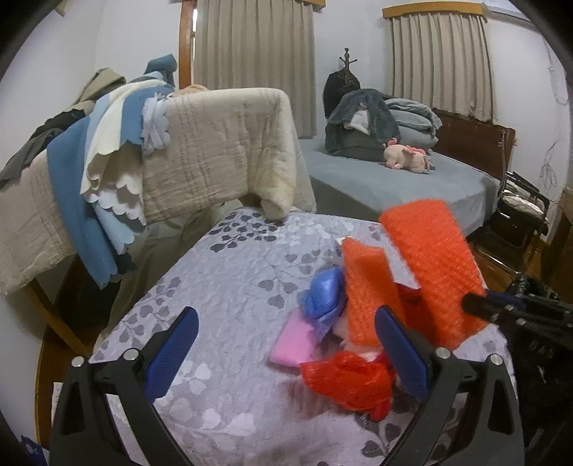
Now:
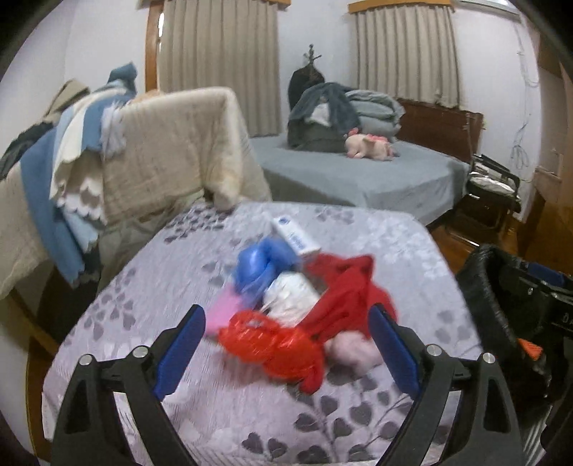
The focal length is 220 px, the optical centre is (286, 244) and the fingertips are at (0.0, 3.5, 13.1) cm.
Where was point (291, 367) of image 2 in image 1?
[369, 401]
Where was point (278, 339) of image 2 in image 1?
[364, 378]
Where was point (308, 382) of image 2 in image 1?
[377, 412]
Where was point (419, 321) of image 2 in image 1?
[468, 350]
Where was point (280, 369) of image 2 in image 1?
[360, 404]
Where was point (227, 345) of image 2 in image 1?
[311, 382]
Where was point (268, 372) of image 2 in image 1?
[341, 404]
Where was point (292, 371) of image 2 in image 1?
[369, 404]
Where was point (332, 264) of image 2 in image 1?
[405, 296]
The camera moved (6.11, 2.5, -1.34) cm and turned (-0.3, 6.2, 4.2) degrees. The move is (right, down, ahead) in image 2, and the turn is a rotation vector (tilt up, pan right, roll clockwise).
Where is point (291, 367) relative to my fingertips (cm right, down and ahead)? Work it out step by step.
In image 1: (369, 401)
Lens distortion: too large to triangulate
Depth ≈ 16.5 cm
Right of the camera ≈ 0.5 cm
Down from the camera ≈ 10.4 cm
From the fingertips = (right, down, depth) − fingertips = (0.5, 10.4, 16.5) − (0.0, 3.5, 13.1) = (0.5, 6.9, 3.4) cm
If I closed now, would that point be between the fingertips? no
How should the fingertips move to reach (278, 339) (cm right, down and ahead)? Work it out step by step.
In image 1: (364, 378)
Lens distortion: too large to triangulate
Depth ≈ 16.3 cm
Right of the camera ≈ -0.6 cm
Down from the camera ≈ 7.6 cm
From the fingertips = (right, down, depth) − fingertips = (-0.6, 7.6, 16.3) − (0.0, 3.5, 13.1) = (-0.6, 4.1, 3.2) cm
If I closed now, would that point be between the fingertips? no
